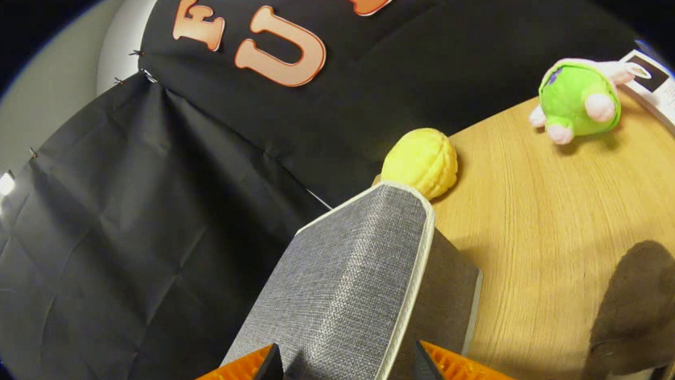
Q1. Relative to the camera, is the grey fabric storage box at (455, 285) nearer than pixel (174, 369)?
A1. yes

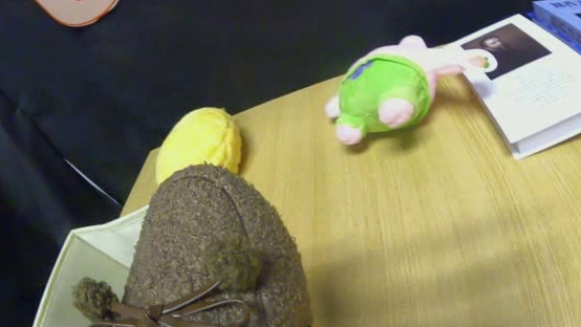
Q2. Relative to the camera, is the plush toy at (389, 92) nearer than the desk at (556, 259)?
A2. no

